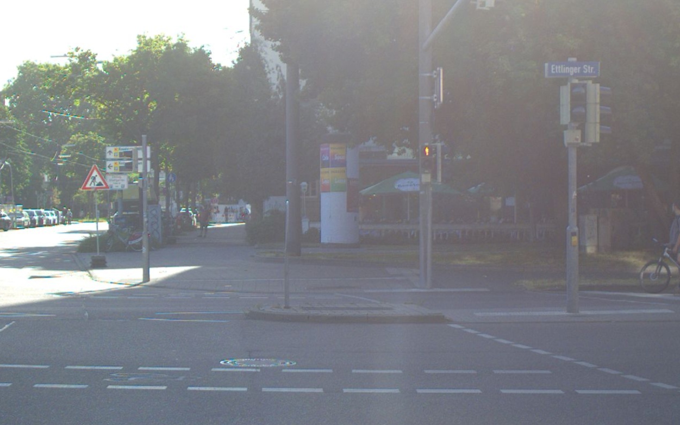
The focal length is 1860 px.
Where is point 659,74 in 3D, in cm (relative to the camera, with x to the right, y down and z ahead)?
(735, -316, 4326)

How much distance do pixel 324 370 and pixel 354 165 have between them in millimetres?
48244

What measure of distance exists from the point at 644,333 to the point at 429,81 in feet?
78.4

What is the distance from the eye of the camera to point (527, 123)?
48.8 m

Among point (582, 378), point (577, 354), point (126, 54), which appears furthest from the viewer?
point (126, 54)

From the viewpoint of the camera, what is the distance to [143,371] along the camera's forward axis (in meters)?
18.0

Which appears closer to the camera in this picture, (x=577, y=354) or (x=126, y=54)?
(x=577, y=354)

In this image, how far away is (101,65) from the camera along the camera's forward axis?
78936 mm

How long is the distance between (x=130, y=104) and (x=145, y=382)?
62891mm

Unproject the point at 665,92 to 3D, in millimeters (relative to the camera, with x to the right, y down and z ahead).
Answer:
(7816, -2878, 45174)

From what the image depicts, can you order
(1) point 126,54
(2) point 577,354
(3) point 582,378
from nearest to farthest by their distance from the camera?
(3) point 582,378
(2) point 577,354
(1) point 126,54

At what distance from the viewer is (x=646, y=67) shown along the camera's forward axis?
1714 inches

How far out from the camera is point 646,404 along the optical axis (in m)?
15.7

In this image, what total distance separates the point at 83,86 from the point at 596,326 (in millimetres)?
56847

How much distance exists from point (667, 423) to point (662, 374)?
386cm

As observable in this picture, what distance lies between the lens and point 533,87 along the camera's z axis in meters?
44.4

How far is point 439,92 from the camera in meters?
40.7

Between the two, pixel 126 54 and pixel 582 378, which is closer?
pixel 582 378

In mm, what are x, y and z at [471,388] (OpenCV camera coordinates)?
(1184, 1575, 16827)

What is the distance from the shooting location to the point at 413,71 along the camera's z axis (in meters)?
47.9

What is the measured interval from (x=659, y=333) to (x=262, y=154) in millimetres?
50365

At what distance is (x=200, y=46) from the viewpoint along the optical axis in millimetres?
76436
